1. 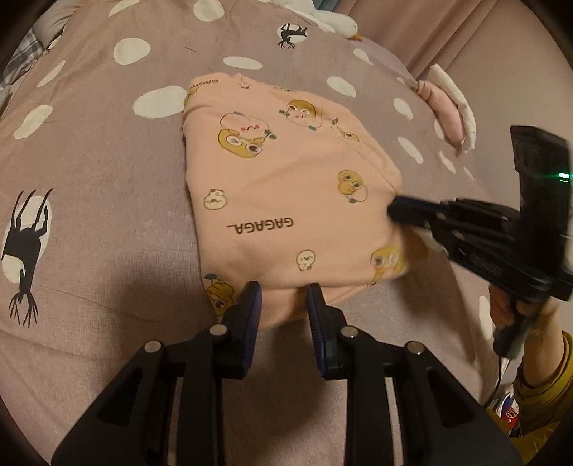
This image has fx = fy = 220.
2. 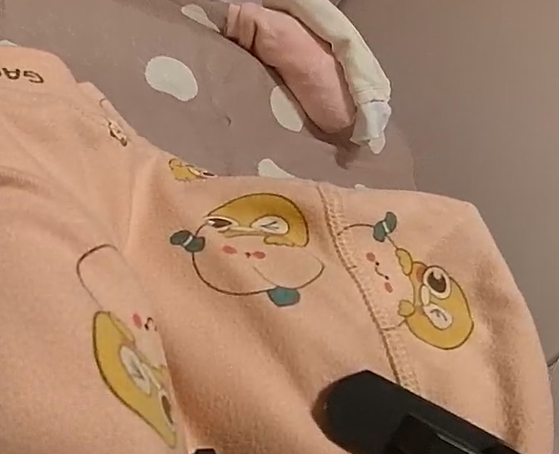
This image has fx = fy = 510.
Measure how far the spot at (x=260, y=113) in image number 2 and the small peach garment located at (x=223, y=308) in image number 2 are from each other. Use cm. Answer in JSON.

{"estimate_cm": 55.5}

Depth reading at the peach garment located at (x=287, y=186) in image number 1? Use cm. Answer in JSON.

{"estimate_cm": 13.8}

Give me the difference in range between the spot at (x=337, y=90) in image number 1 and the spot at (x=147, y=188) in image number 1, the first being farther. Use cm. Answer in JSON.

{"estimate_cm": 21.7}

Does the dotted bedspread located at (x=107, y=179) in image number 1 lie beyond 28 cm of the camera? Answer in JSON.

{"estimate": false}

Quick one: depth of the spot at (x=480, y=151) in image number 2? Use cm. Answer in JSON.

{"estimate_cm": 121.3}

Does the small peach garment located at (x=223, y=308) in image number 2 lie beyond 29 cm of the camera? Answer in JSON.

{"estimate": false}

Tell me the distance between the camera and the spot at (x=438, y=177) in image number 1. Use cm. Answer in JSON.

{"estimate_cm": 33.3}

